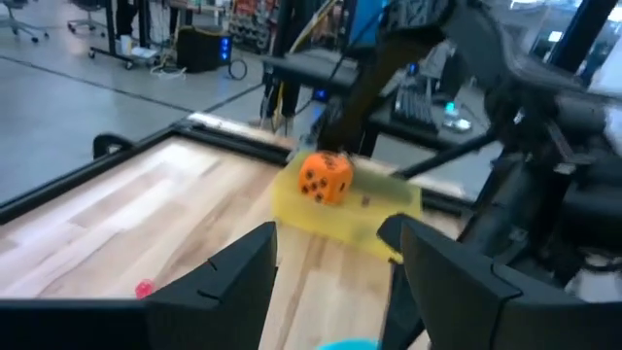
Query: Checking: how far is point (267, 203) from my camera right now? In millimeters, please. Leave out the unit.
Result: 589
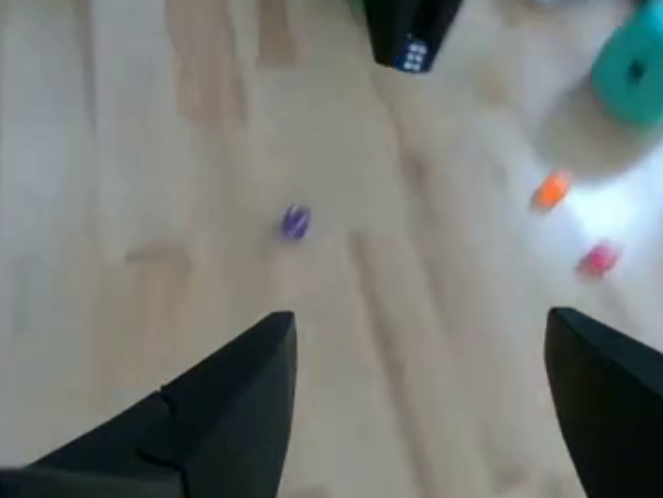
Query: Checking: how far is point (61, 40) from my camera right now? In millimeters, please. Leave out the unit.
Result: 373
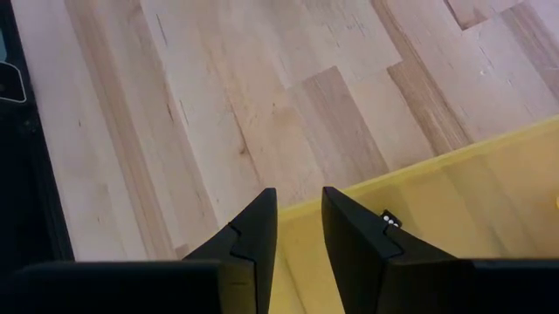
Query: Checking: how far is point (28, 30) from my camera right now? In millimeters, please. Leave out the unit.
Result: 298
